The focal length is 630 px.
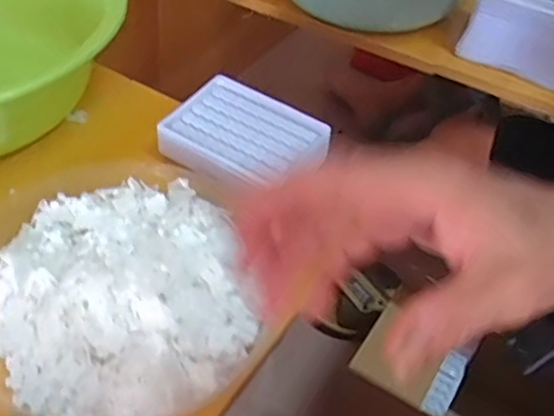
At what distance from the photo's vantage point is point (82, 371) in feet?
1.354

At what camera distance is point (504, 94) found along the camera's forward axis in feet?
2.414

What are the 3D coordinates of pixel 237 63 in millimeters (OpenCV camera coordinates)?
(-87, -318, 1377)

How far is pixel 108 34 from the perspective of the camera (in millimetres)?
583

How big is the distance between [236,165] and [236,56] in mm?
880

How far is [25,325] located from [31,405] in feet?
0.189

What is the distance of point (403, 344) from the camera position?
0.203m

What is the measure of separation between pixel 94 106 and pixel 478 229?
49.0cm

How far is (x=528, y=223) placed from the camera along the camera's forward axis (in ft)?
0.765

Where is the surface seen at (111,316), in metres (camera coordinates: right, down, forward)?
(-0.113, 0.074, 0.425)

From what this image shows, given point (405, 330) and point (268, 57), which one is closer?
point (405, 330)

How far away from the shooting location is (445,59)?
755mm

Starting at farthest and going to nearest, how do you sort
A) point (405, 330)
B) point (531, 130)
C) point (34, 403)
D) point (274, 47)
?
point (274, 47)
point (531, 130)
point (34, 403)
point (405, 330)

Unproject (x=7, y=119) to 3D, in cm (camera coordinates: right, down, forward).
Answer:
(-27.6, -9.1, 63.1)

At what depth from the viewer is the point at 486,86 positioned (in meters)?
0.741

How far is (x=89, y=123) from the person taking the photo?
0.620 metres

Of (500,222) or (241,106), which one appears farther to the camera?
(241,106)

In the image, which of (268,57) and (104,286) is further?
(268,57)

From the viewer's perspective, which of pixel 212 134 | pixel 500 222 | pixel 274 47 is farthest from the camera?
pixel 274 47

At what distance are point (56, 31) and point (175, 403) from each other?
43.8 cm

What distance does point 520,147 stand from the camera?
834 mm

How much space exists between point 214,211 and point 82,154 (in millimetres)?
178

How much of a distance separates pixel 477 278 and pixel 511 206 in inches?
1.33
